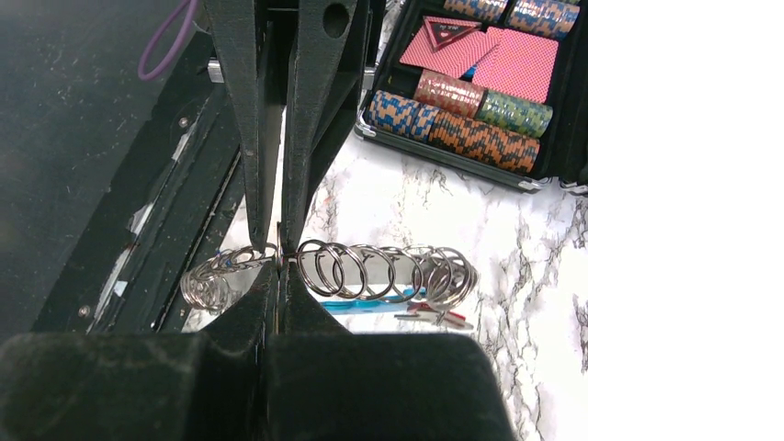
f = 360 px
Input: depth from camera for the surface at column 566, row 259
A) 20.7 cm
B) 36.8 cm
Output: B)
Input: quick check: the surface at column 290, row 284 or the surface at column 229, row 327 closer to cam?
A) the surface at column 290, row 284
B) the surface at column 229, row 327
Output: B)
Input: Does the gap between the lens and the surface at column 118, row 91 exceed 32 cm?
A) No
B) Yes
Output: B)
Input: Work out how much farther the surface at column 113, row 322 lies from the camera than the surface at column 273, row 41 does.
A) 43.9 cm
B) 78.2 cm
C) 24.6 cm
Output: C)
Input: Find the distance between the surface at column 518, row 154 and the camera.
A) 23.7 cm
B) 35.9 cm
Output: B)
